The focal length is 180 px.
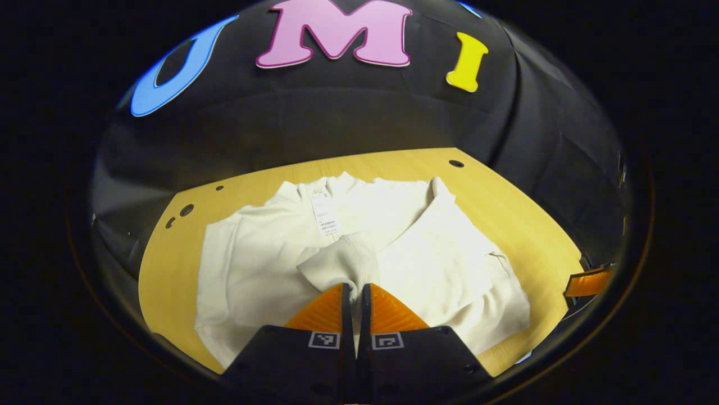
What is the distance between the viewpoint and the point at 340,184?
15.12 inches

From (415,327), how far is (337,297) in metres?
0.06

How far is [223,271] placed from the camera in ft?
0.66

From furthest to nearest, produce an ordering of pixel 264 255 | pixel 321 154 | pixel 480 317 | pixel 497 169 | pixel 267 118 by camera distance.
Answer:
1. pixel 497 169
2. pixel 321 154
3. pixel 267 118
4. pixel 264 255
5. pixel 480 317

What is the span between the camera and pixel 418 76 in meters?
0.34

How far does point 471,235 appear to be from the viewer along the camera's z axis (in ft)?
0.86

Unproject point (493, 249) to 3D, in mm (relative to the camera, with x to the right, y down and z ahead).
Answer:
(226, 82, 233)

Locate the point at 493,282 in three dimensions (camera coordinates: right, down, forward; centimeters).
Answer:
(18.0, 11.6, 17.1)

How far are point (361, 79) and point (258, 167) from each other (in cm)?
39.4

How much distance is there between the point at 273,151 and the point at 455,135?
625mm

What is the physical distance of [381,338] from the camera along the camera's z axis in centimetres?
5.9

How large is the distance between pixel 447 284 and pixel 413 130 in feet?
1.66

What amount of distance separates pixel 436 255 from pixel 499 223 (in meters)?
0.21

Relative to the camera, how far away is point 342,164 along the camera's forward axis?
1.620 ft

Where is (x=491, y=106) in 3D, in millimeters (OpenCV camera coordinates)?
(528, -455, 456)

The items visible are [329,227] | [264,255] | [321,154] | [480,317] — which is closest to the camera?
[480,317]

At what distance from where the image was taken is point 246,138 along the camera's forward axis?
36.5 centimetres

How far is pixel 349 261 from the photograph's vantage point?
15.2 centimetres

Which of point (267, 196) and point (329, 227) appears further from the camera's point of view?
point (267, 196)

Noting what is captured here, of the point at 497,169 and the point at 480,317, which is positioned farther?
the point at 497,169

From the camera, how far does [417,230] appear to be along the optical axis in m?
0.26

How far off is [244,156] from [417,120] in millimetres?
519

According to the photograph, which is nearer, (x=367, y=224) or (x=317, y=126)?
(x=367, y=224)
